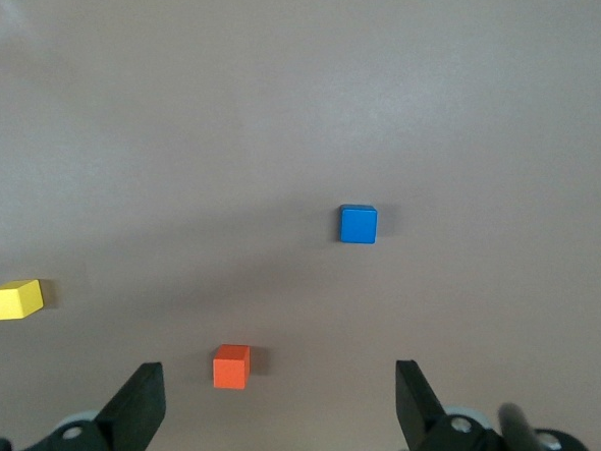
What distance is pixel (406,255) from the camera at? Give it in m. No need to be exact.
around 0.61m
Pixel (293,213) is how far from the camera? Give it in m. No need to be exact.
around 0.61m
In terms of distance from the camera, does pixel (141,181) exceed pixel (128,425)? Reply YES or NO.
YES
i need the depth for pixel (116,300)
Give it in m. No need to be exact.
around 0.66m
Give me the depth of pixel (279,386). Give it in m. No need to be exact.
around 0.67m
Please tell me the depth of pixel (469,40) as seen from the camera. Give it in m. No need to be exact.
around 0.54m
